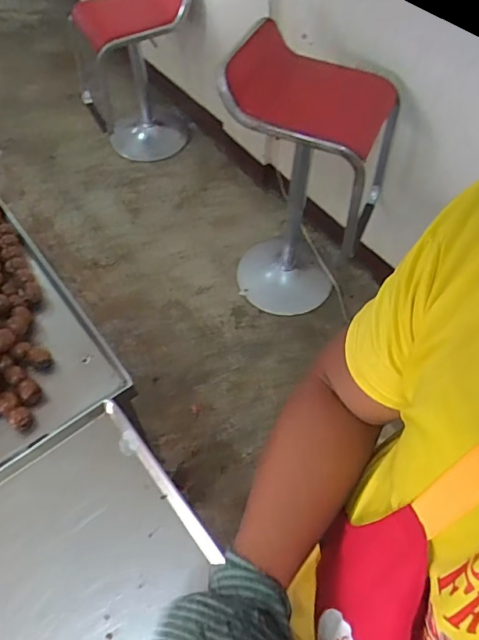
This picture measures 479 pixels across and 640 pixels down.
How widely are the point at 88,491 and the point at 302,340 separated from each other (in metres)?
1.19

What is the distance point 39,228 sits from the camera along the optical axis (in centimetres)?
219.9

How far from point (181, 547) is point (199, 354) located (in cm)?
116.6

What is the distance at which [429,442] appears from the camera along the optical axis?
318 mm

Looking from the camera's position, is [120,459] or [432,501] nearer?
[432,501]

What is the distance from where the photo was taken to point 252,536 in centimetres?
44.6

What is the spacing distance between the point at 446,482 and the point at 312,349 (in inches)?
58.41

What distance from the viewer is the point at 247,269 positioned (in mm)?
1987

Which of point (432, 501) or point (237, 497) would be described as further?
point (237, 497)

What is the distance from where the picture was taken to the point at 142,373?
5.795ft

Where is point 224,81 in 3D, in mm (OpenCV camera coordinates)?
(-39, -616, 1242)

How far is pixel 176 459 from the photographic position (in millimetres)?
1555

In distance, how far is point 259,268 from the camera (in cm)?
200.5

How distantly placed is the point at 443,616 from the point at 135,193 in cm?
238.7

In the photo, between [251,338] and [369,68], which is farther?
[251,338]

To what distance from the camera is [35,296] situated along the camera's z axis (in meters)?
0.85

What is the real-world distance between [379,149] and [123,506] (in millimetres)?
1341

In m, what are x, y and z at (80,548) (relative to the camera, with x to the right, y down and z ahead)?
(-0.220, 0.315, 0.659)

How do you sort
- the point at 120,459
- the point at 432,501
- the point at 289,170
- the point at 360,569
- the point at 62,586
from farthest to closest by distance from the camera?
the point at 289,170 → the point at 120,459 → the point at 62,586 → the point at 360,569 → the point at 432,501

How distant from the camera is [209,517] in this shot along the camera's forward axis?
1484 mm

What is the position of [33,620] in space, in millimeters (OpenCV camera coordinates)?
(-262, 383, 607)

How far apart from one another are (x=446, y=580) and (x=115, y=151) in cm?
264.3

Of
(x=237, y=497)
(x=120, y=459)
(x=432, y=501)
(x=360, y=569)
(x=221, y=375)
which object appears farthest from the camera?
(x=221, y=375)
